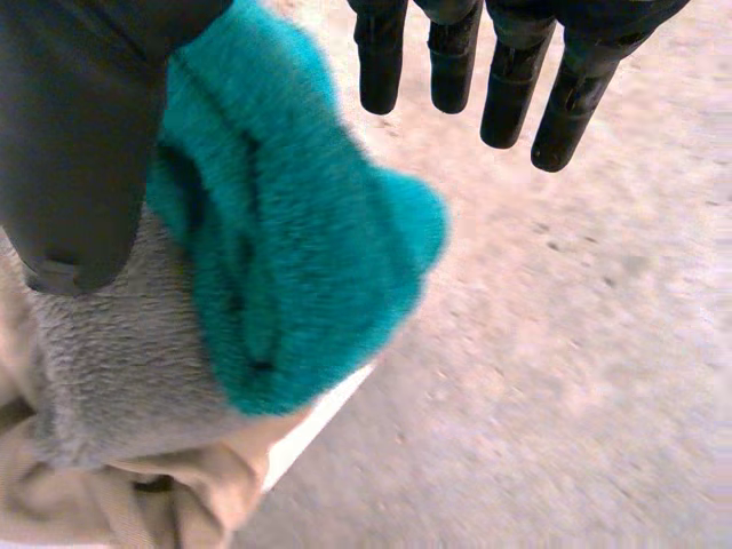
Input: dist the point at (399,140) to the point at (641,366)? Report lengths in cm.
Output: 39.0 cm.
Input: dist the point at (446,356) to the point at (460,238)? Report lengths in cm.
Output: 15.5 cm.
Input: dist the point at (647,235) to the point at (597,474)? Report lengths in cm.
Output: 29.6 cm.
Input: Estimate depth: the point at (460,238). Report lengths in cm.
Output: 55.8 cm.
Input: Tell me the distance from the camera to the point at (446,356). Report lengths in cm.
Output: 59.0 cm.
Input: Between the point at (564,483) and the point at (647,235), what's closest to the camera?
Output: The point at (647,235).
